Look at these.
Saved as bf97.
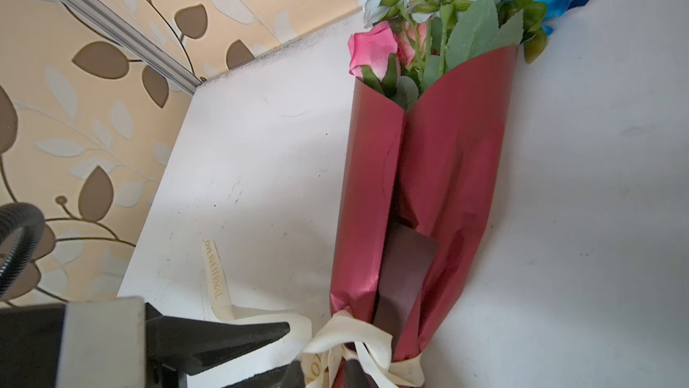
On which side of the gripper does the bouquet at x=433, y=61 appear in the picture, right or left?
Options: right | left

right

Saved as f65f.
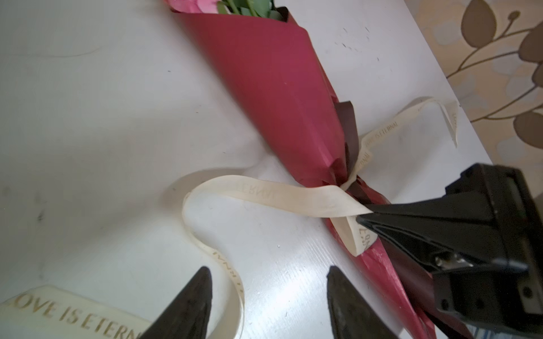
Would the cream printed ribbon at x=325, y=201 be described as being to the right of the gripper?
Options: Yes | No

Yes

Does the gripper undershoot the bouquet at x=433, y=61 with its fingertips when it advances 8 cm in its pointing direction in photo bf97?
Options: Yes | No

Yes

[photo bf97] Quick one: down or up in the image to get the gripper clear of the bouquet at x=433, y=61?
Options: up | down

down

